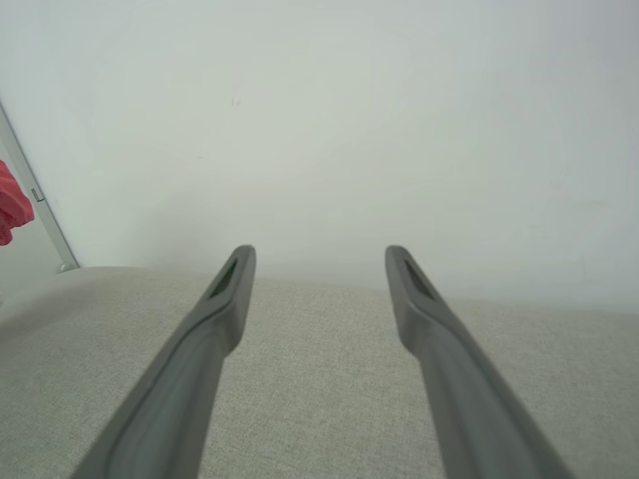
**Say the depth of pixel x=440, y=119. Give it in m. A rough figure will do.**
0.47 m.

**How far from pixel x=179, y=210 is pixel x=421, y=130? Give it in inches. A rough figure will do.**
21 in.

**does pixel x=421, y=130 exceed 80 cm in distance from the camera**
No.

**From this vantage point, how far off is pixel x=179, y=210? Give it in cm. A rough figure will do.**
71 cm.

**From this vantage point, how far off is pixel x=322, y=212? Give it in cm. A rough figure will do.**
60 cm.

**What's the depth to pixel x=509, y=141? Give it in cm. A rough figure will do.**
46 cm.

